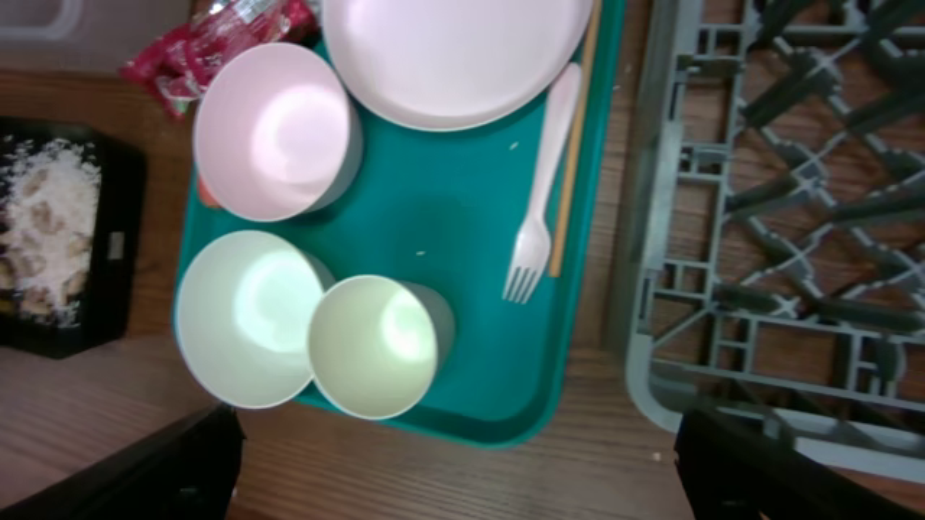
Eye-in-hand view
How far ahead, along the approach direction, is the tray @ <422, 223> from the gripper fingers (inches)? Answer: 9.5 inches
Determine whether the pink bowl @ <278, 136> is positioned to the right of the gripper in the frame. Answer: no
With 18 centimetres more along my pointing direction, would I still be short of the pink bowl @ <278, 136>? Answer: yes
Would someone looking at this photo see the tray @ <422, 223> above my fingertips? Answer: yes
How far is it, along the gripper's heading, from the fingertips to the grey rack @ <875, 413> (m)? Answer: 0.124 metres
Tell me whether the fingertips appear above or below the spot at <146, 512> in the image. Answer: above
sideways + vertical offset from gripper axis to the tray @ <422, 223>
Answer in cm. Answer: left: 2.7 centimetres, down: 4.5 centimetres
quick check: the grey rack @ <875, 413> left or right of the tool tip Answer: right
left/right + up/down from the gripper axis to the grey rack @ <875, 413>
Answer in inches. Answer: right: 8.8 inches, down: 4.3 inches
